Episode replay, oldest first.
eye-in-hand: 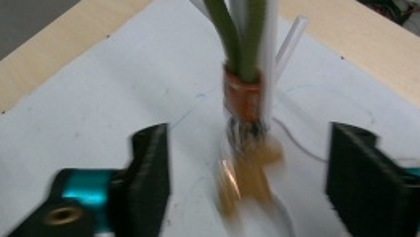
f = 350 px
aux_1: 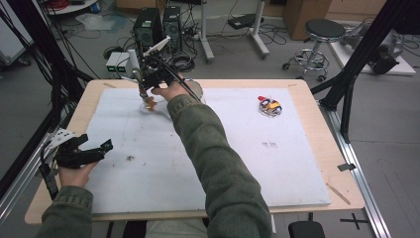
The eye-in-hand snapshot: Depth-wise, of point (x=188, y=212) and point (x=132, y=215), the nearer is point (x=132, y=215).
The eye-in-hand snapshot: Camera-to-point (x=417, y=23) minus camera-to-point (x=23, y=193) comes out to 80.9 cm.
